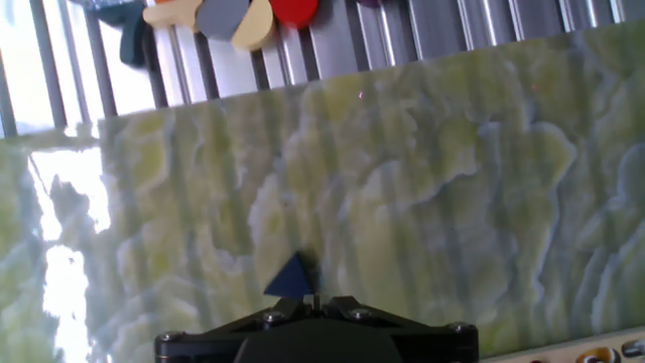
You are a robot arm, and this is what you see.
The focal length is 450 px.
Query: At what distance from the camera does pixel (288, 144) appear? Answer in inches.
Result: 13.9
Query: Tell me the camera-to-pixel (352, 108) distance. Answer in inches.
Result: 14.0
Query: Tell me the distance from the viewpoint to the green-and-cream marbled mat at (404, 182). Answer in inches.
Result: 13.9
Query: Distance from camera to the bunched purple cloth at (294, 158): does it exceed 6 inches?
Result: no bunched purple cloth visible
